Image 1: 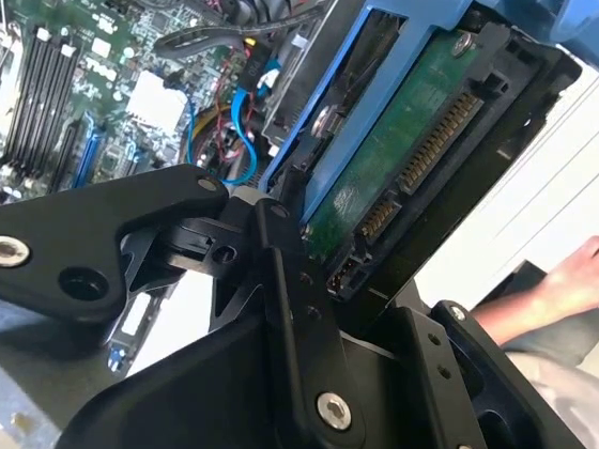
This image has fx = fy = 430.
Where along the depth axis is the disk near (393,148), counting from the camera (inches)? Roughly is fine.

4

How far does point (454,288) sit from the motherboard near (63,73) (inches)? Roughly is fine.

19

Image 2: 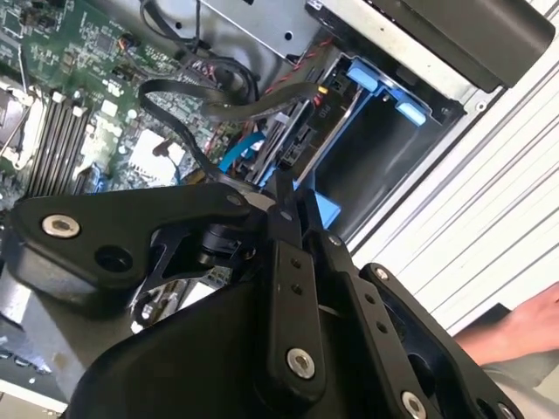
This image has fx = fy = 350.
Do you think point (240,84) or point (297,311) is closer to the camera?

point (297,311)

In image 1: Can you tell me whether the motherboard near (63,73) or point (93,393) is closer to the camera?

point (93,393)

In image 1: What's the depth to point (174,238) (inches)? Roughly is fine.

4

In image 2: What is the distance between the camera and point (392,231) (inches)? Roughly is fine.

15

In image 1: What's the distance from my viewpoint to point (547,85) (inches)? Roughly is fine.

3

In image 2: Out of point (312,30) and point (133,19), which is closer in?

point (312,30)

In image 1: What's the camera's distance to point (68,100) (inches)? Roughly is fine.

15

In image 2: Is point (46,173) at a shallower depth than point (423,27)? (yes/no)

no

